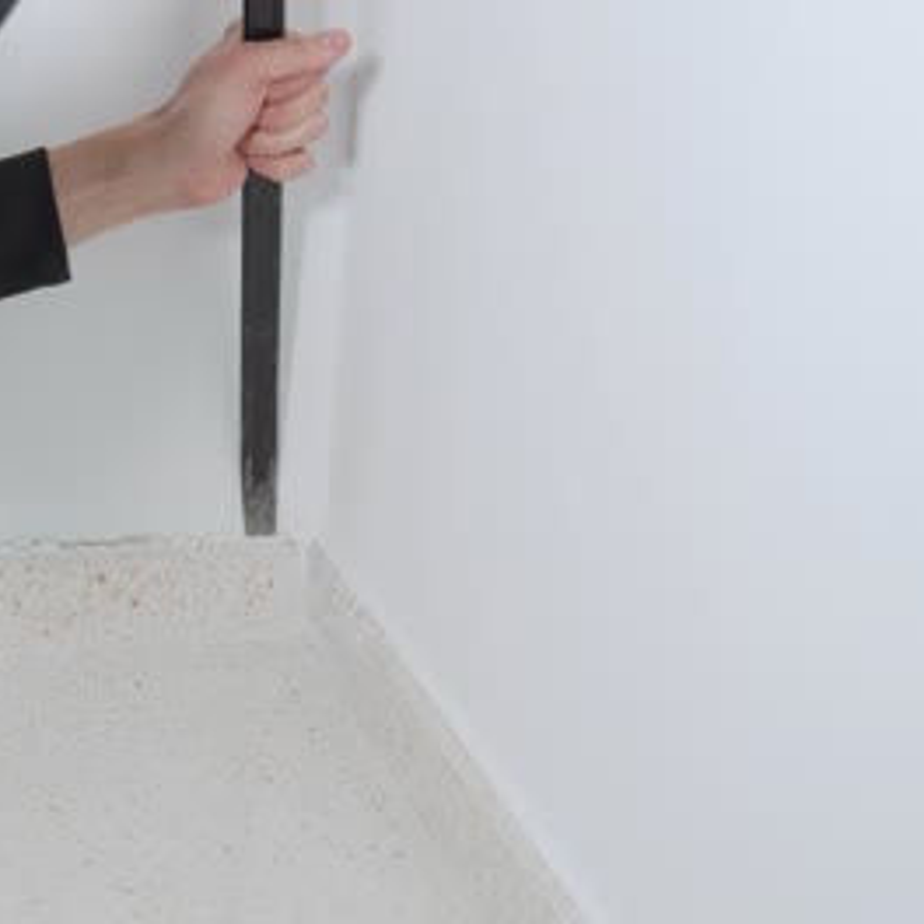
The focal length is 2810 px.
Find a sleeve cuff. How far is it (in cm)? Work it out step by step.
Location: (8, 229)
Opposite edges: (8, 159), (8, 295)
Apparent size = 295 - 159 = 136 px
Actual size ≈ 9.0 cm
Distance from the camera = focal length × actual size / apparent size = 2810 × 9.0 / 136 = 186.0 cm
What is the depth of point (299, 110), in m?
1.863
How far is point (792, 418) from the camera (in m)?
1.441
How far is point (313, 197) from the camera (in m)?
2.037
